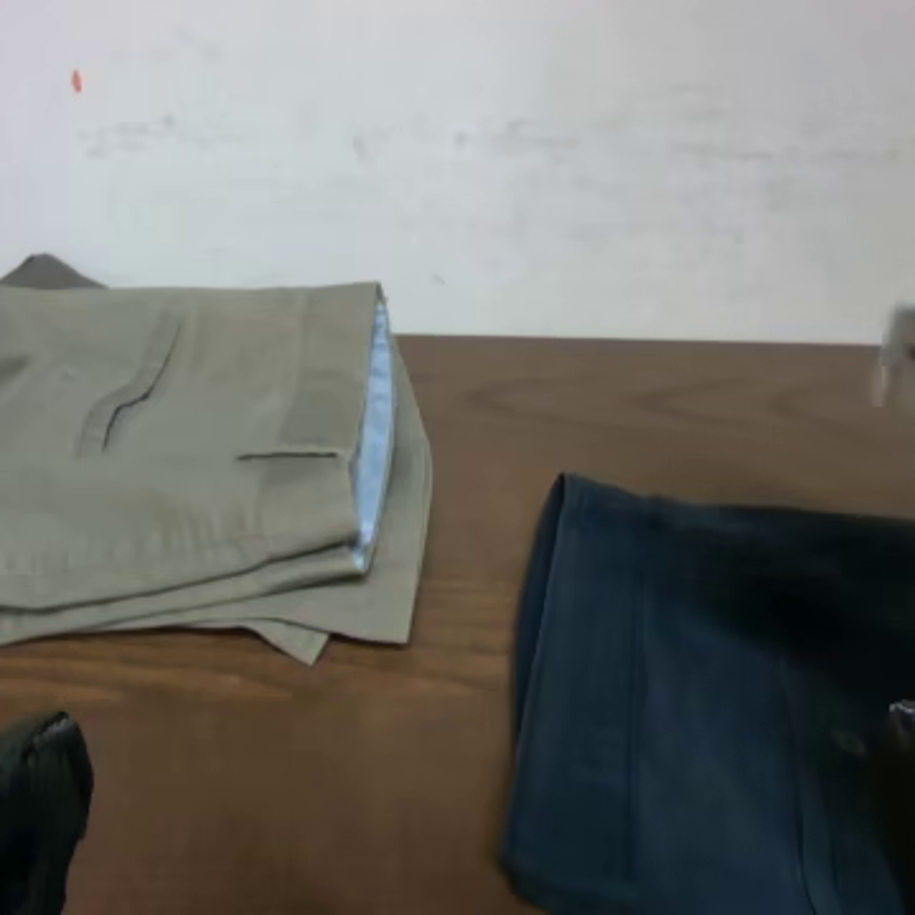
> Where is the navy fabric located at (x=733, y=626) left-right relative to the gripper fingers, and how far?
right 108 millimeters
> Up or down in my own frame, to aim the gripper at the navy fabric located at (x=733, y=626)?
down
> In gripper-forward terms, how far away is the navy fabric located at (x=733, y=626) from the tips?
217 millimeters
